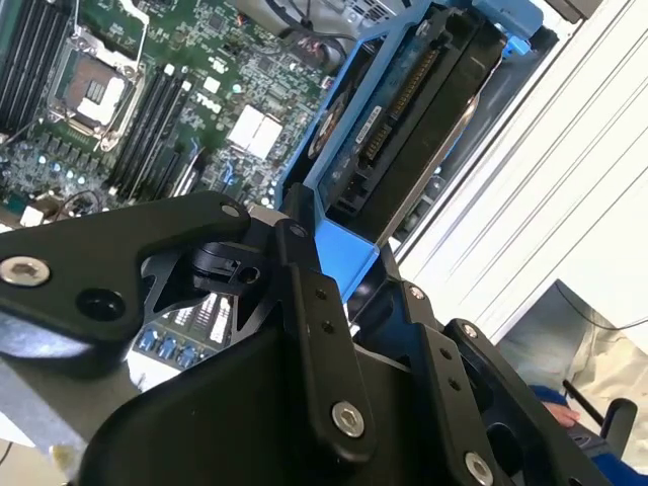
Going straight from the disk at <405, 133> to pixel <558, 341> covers 106.8 cm.
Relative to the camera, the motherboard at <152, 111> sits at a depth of 40.9 cm.
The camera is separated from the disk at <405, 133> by 12.8 cm.
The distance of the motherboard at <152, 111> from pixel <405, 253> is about 29.3 cm.
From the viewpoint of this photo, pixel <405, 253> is 33.5 cm away.
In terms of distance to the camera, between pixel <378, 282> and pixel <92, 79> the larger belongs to pixel <92, 79>.
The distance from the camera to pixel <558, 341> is 99.2 cm.
